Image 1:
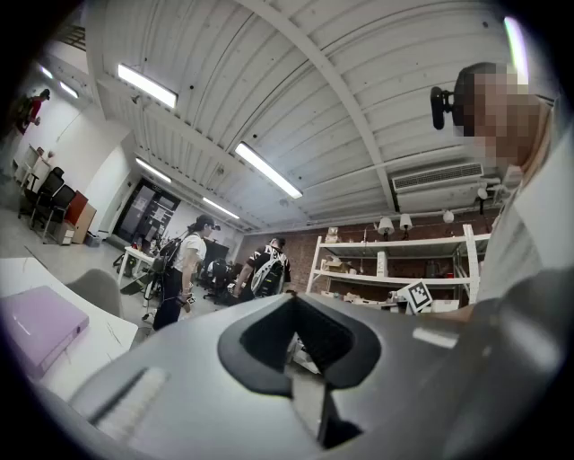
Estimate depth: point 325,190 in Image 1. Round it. 2.5 m
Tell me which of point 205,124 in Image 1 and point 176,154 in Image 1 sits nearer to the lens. point 205,124 in Image 1
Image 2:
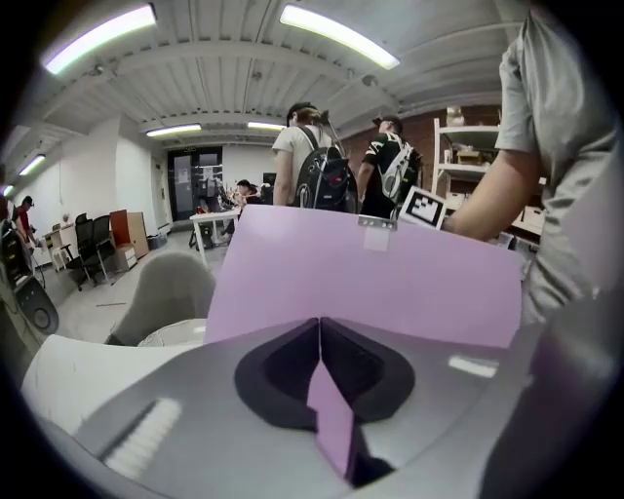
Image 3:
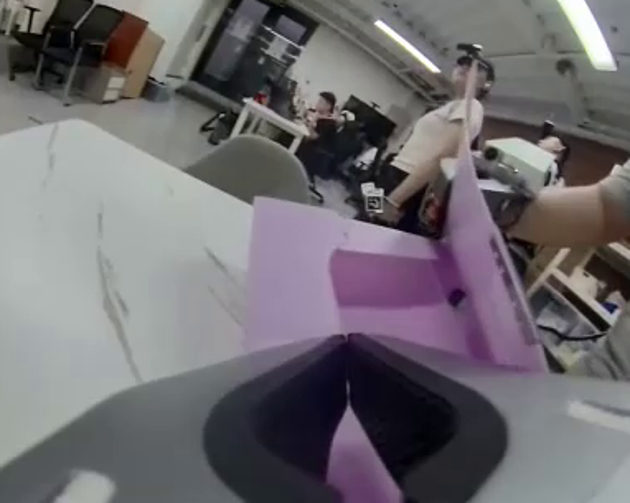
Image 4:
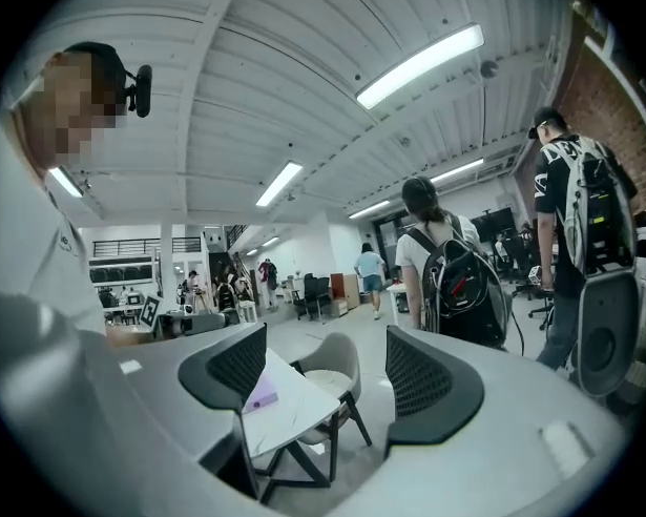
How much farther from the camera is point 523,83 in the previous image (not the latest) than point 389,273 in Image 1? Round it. 0.4 m
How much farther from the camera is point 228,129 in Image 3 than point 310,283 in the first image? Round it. 0.8 m
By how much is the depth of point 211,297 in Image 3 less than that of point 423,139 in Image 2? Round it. 1.6 m
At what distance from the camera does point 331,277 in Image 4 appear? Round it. 4.2 m
